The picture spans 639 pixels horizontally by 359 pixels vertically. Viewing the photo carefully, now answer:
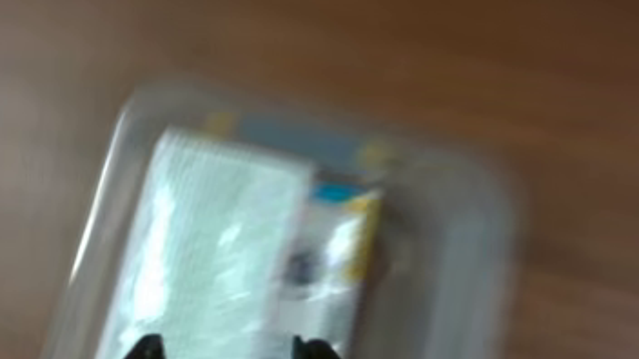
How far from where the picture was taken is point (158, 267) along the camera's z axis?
18.5cm

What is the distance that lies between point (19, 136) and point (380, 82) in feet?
0.63

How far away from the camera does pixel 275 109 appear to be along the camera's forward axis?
0.30 metres

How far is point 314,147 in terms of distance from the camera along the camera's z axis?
29.8cm

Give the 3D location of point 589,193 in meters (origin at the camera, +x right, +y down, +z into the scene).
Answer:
(0.126, 0.006, 0.296)

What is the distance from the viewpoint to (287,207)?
187 millimetres

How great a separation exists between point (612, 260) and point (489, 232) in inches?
2.20

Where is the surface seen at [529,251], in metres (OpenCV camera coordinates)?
(0.097, 0.033, 0.292)

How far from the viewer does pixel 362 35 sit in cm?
30.7

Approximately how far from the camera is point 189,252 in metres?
0.18

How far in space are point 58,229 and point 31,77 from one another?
86mm

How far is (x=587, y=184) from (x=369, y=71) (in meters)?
0.12

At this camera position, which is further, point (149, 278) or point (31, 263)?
point (31, 263)

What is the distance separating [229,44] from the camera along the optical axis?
0.31m

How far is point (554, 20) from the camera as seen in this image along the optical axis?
0.31m

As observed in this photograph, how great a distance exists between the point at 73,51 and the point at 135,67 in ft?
0.12

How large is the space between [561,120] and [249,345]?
200mm

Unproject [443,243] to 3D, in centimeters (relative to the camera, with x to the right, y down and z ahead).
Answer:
(5.8, 3.0, 29.2)

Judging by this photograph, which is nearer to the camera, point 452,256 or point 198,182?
point 198,182

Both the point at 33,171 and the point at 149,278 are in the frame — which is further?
the point at 33,171

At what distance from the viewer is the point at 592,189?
11.67 inches
